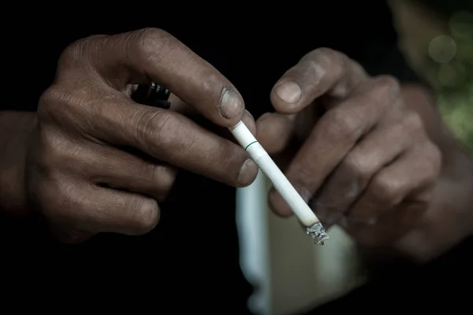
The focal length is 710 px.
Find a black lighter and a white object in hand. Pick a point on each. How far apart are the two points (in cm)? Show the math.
Black lighter: pixel (152, 95), depth ≈ 37.0 cm
White object in hand: pixel (274, 174), depth ≈ 36.1 cm
Difference in the image plane ≈ 7.6 cm
Depth difference = 37.0 − 36.1 = 0.9 cm
Distance = √(difference in the image plane² + depth difference²) = √(7.6² + 0.9²) = 7.7 cm
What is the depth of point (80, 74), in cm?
35.9
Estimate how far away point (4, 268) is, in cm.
37.0
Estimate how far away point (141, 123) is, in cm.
35.6
